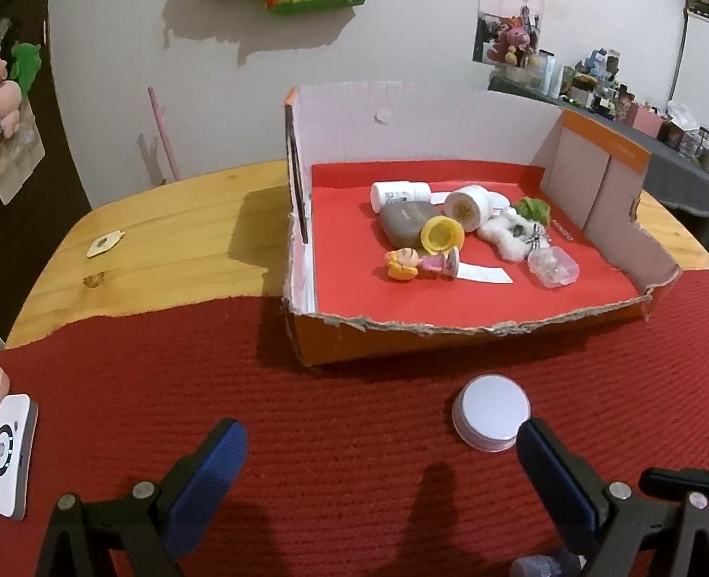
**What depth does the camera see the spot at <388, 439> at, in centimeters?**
14.4

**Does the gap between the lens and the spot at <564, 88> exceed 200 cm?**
No.

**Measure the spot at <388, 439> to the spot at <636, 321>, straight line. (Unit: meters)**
0.219

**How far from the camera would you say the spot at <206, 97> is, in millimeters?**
1021

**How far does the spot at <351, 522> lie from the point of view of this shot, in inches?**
4.5

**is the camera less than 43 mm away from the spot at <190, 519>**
No.

